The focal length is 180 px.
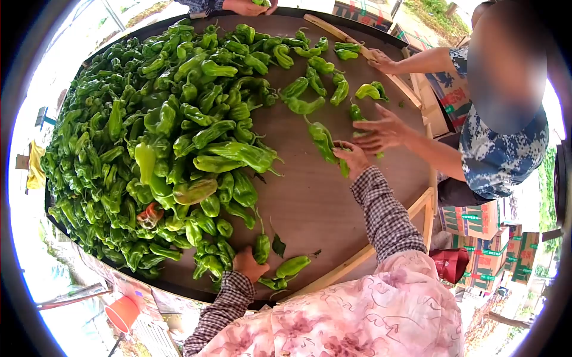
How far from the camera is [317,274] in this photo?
501 mm

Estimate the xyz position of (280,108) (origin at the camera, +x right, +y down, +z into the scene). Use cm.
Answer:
(-2.6, -23.8, 53.7)

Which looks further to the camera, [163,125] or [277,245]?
[277,245]

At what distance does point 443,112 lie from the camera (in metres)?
0.784

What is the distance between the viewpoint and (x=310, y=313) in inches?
8.83

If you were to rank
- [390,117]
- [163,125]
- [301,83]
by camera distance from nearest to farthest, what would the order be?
[163,125] < [390,117] < [301,83]

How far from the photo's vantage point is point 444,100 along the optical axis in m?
0.751

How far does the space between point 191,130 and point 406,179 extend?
67.6 centimetres

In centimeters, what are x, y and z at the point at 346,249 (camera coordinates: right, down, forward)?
(17.4, 19.8, 51.6)

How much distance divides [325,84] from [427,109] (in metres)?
0.755

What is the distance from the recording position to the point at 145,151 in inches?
12.51

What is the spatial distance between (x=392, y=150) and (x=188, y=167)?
0.580m

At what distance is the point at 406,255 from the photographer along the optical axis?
0.252 metres

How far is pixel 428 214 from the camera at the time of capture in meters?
0.530

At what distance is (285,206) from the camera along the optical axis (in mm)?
508

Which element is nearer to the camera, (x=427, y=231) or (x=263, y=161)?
(x=263, y=161)

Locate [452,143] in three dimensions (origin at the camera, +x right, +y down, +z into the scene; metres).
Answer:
(0.879, -0.224, 0.676)

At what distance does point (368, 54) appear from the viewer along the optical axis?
1.834 ft

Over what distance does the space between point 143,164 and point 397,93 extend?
884 millimetres

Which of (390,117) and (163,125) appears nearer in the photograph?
(163,125)

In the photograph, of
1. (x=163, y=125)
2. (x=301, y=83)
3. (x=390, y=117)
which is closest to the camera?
(x=163, y=125)

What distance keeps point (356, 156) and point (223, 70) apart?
0.425 meters

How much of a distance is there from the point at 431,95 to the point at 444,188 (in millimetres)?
584
